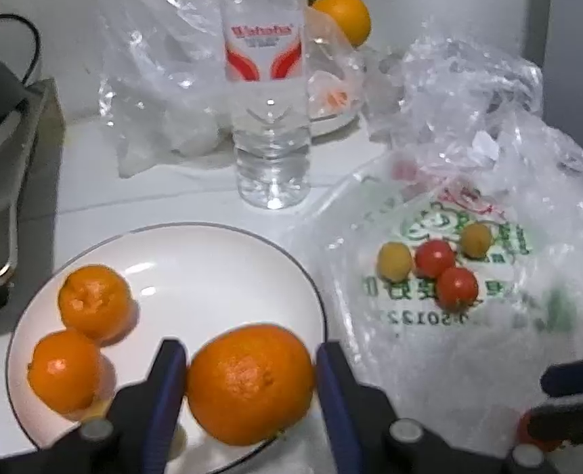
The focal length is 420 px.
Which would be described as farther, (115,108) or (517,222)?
(115,108)

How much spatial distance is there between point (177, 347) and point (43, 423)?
0.12 metres

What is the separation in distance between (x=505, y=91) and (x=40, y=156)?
1.719 ft

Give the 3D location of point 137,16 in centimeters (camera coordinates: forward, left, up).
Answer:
(32.2, 13.5, 20.3)

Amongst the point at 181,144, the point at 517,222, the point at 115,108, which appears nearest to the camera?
the point at 517,222

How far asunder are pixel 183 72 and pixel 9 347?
0.26 metres

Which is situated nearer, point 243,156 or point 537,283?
point 537,283

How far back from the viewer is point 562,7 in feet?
1.63

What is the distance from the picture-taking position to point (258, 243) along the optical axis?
0.845 ft

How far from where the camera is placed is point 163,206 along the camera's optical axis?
0.35m

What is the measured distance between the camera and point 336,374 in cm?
10.2

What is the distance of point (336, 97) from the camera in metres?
0.41

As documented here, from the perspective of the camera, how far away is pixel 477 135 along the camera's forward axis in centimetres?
32.3

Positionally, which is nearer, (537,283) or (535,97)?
(537,283)

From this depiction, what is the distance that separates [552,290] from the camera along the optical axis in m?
0.26

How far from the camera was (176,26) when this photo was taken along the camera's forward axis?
0.30m

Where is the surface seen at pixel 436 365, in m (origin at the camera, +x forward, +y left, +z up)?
(0.219, -0.084, -0.072)

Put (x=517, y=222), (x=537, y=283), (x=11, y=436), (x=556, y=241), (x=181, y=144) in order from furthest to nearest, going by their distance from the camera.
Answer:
1. (x=181, y=144)
2. (x=517, y=222)
3. (x=556, y=241)
4. (x=537, y=283)
5. (x=11, y=436)

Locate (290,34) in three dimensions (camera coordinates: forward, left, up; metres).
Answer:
(0.262, -0.002, 0.139)

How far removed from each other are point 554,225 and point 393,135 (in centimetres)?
16.0

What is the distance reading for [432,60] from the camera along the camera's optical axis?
314 mm

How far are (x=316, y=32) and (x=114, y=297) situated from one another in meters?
0.34

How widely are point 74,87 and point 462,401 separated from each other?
617 millimetres
